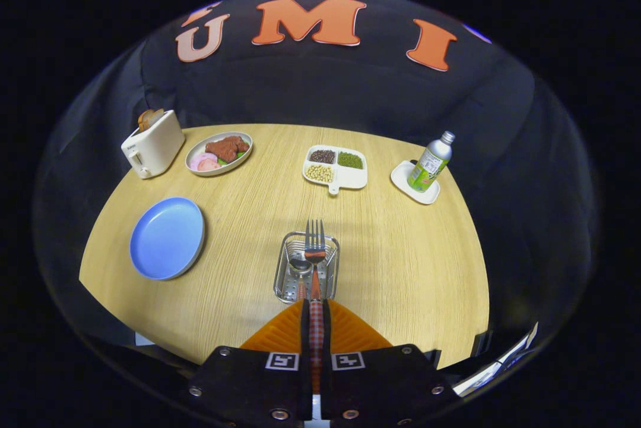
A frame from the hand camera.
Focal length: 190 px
deeper of the small white dish located at [426, 198] and the round blue plate: the small white dish
deeper of the white divided tray located at [349, 177] and the bottle: the white divided tray
true width of the white divided tray located at [349, 177]: 150 mm
real distance the bottle located at [437, 156] to the white divided tray located at [349, 177]: 204 mm
direct distance the small white dish located at [426, 198]–the round blue plate located at [167, 233]: 589 mm
